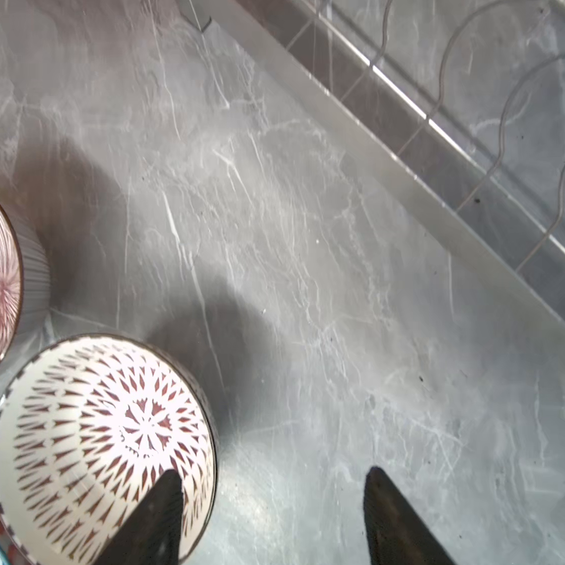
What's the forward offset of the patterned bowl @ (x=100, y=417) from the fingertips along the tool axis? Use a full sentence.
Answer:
The fingertips would come level with the patterned bowl @ (x=100, y=417) after a forward move of 91 mm.
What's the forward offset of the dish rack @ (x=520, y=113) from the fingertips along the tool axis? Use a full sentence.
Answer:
The fingertips would come level with the dish rack after a forward move of 168 mm.
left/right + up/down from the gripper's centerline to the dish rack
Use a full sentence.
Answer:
In the plane perpendicular to the gripper's axis, the tool must move to align with the dish rack by 148 mm to the right and 88 mm up.
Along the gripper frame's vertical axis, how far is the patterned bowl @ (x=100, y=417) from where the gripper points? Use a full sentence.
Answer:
The up/down move of the end effector in its own frame that lines it up with the patterned bowl @ (x=100, y=417) is 68 mm down.
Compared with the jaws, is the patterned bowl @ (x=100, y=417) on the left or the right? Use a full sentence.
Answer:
With the gripper as reference, the patterned bowl @ (x=100, y=417) sits to the left.
